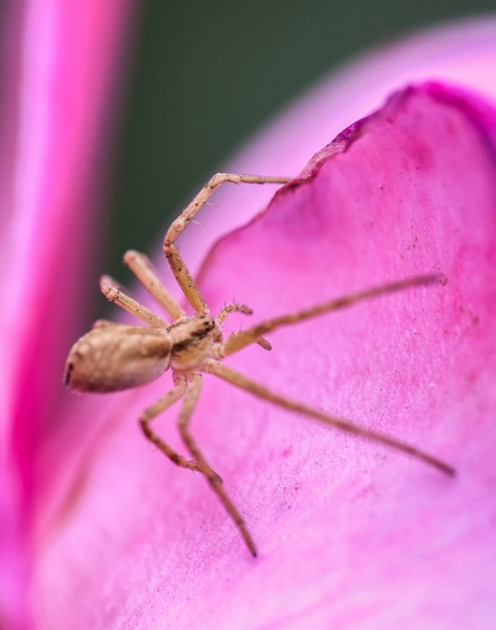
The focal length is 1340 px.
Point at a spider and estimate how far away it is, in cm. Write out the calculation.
Pixel: (197, 351)
Edge pixels: (97, 321), (452, 470)
Size in pixels = sqrt((452 - 97)^2 + (470 - 321)^2) = 385 px
Real size: about 1.4 cm
Distance = focal length * real size / size in pixels = 1340 * 1.4 / 385 = 4.9 cm
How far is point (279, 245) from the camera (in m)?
0.042
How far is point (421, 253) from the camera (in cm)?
3.7
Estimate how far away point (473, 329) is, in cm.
3.6
